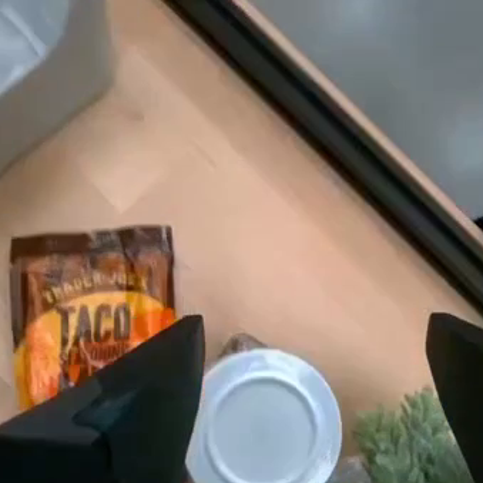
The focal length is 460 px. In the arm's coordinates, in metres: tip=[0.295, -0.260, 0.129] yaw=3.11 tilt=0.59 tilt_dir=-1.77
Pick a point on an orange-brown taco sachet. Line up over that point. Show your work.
Orange-brown taco sachet: pixel (91, 321)
Spot straight below the gripper: (265, 347)
Error right in the picture ~ -0.085 m
Error up in the picture ~ 0.011 m
Picture right, in the arm's axes = (cos(yaw), sin(yaw)) = (cos(3.11), sin(3.11)) = (-1.000, 0.032)
Picture up, in the arm's axes = (-sin(yaw), cos(yaw)) = (-0.032, -1.000)
Move = error right * picture right + error up * picture up = -0.085 * (-1.000, 0.032) + 0.011 * (-0.032, -1.000) = (0.085, -0.014) m
New position = tip + move = (0.295, -0.260) + (0.085, -0.014) = (0.380, -0.274) m
Length of the move = sqrt(0.085**2 + (-0.014)**2) = 0.086 m
Lined up to begin with (within 0.02 m)? 0.086 >= 0.02, so no
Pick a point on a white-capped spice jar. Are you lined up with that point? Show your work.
White-capped spice jar: pixel (262, 419)
Spot straight below the gripper: (265, 347)
Error right in the picture ~ -0.010 m
Error up in the picture ~ -0.022 m
Picture right, in the arm's axes = (cos(yaw), sin(yaw)) = (cos(3.11), sin(3.11)) = (-1.000, 0.032)
Picture up, in the arm's axes = (-sin(yaw), cos(yaw)) = (-0.032, -1.000)
Move = error right * picture right + error up * picture up = -0.010 * (-1.000, 0.032) + (-0.022) * (-0.032, -1.000) = (0.011, 0.022) m
New position = tip + move = (0.295, -0.260) + (0.011, 0.022) = (0.306, -0.238) m
Length of the move = sqrt(0.011**2 + 0.022**2) = 0.025 m
Lined up (within 0.02 m)? 0.025 >= 0.02, so no
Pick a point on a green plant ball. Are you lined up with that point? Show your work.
Green plant ball: pixel (402, 456)
Spot straight below the gripper: (265, 347)
Error right in the picture ~ 0.039 m
Error up in the picture ~ -0.037 m
Picture right, in the arm's axes = (cos(yaw), sin(yaw)) = (cos(3.11), sin(3.11)) = (-1.000, 0.032)
Picture up, in the arm's axes = (-sin(yaw), cos(yaw)) = (-0.032, -1.000)
Move = error right * picture right + error up * picture up = 0.039 * (-1.000, 0.032) + (-0.037) * (-0.032, -1.000) = (-0.038, 0.038) m
New position = tip + move = (0.295, -0.260) + (-0.038, 0.038) = (0.257, -0.222) m
Length of the move = sqrt((-0.038)**2 + 0.038**2) = 0.054 m
Lined up (within 0.02 m)? 0.054 >= 0.02, so no
